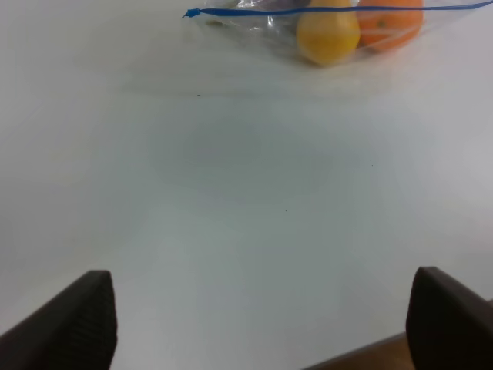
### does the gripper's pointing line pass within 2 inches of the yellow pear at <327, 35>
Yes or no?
No

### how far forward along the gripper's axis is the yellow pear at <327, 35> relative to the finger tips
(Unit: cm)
37.7 centimetres in the pointing direction.

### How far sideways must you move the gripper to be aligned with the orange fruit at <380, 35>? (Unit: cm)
That's 13.3 centimetres right.

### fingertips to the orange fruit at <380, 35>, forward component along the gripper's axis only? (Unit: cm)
Looks like 40.4 centimetres.

